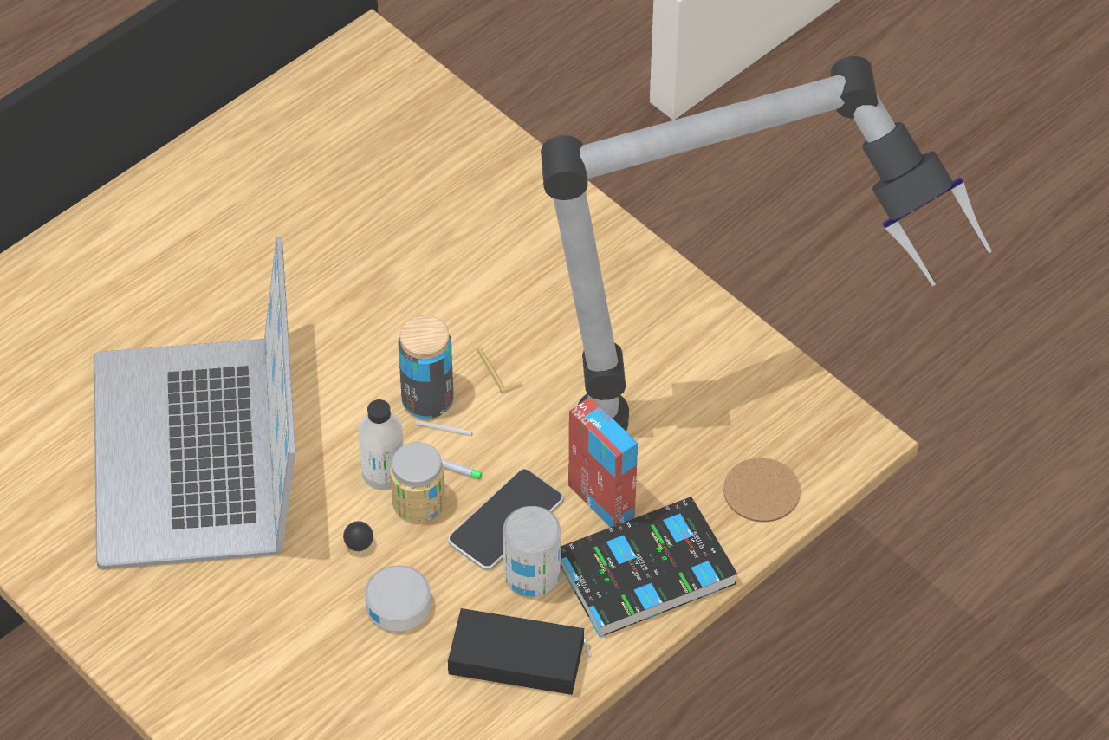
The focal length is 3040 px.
A straight line from the point at column 243, row 632 to the bottle @ column 379, row 444 would be 1.0 feet long.
The depth of the phone @ column 493, row 515 is 13.3 feet.
Ranking the point at column 833, row 163 and the bottle @ column 379, row 444 by depth, the farther comes out as the point at column 833, row 163.
The point at column 435, row 645 sits 12.9 feet from the camera.
The box @ column 602, row 463 is at a depth of 13.0 feet.
Of the point at column 899, row 321 and the can @ column 532, row 551, the one sitting further away is the point at column 899, row 321.
